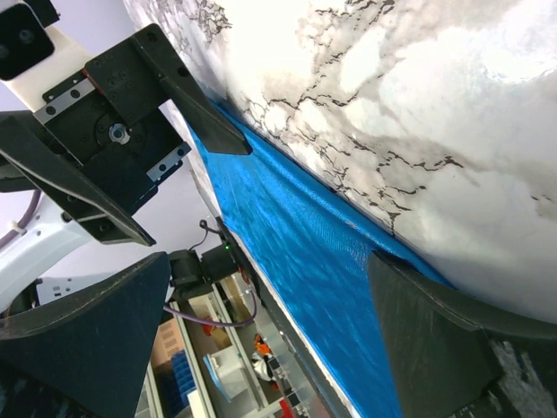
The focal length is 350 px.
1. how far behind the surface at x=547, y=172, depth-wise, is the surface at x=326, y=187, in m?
0.100 m
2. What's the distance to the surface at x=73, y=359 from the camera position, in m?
0.082 m
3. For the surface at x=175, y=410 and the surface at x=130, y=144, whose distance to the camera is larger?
the surface at x=175, y=410
